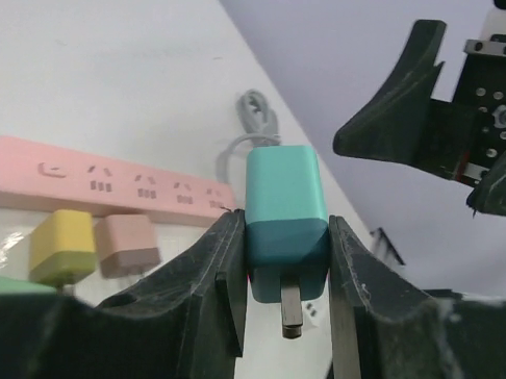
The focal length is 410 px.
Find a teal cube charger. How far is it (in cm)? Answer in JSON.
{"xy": [285, 204], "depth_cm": 13.1}
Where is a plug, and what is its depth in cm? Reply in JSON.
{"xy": [126, 237], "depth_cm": 32.0}
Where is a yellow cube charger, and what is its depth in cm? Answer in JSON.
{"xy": [64, 253], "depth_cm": 26.1}
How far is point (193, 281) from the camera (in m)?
0.08
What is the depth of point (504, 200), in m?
0.18
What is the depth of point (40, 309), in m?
0.03
